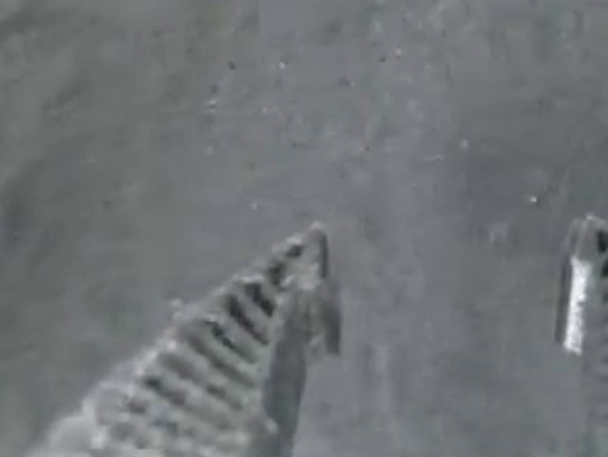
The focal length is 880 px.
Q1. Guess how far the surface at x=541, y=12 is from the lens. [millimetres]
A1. 139 millimetres

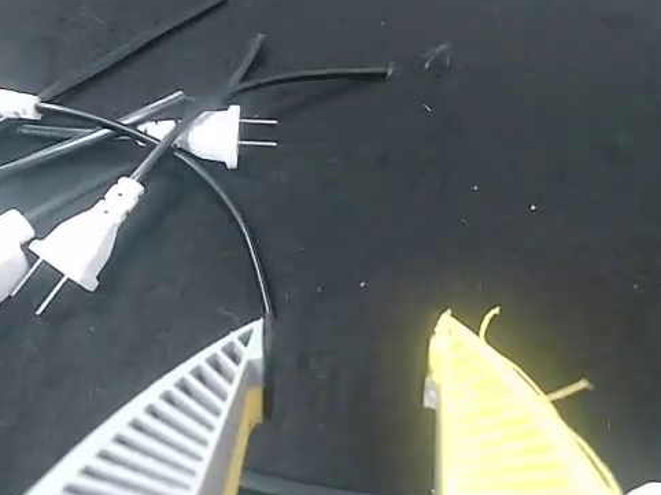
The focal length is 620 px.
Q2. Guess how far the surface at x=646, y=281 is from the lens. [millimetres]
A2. 225 millimetres

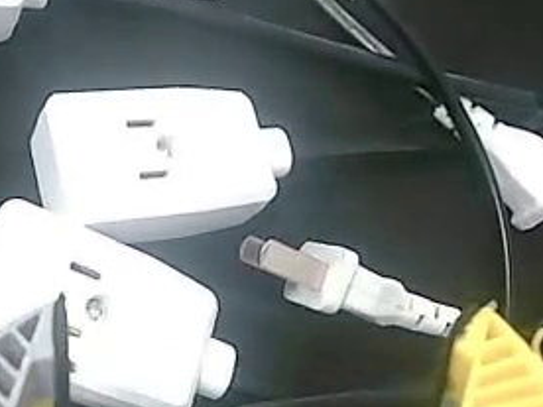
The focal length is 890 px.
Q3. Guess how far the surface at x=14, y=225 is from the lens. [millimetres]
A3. 167 millimetres

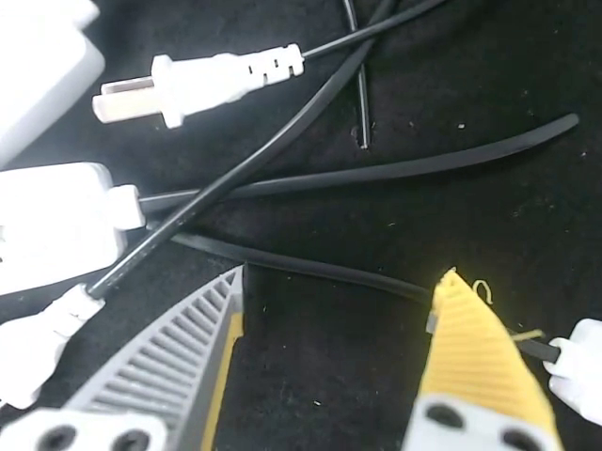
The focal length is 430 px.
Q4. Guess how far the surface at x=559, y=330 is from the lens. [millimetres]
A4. 141 millimetres

